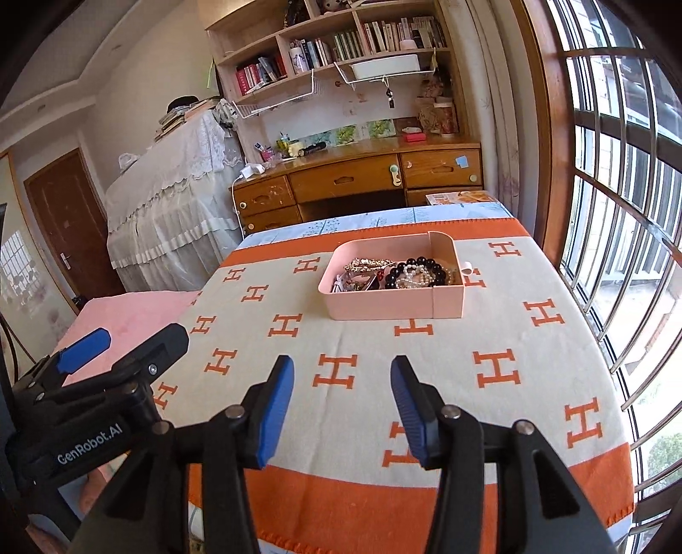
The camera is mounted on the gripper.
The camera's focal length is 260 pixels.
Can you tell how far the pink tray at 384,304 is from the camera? Approximately 307 mm
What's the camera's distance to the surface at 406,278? Approximately 362 mm
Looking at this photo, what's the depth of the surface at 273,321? Approximately 376 mm
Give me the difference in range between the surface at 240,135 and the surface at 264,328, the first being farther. Approximately 836 mm
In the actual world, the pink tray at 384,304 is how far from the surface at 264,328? Approximately 179 mm
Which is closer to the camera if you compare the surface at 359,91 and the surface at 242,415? The surface at 242,415
